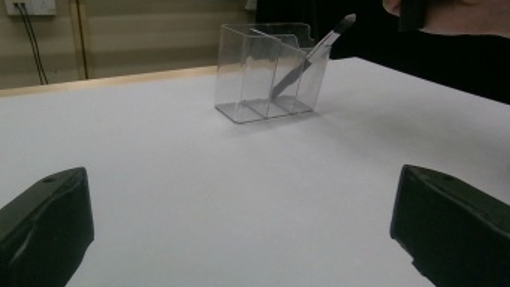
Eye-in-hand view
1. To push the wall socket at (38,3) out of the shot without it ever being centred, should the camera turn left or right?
Right.
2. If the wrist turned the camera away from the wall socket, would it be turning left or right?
Right.
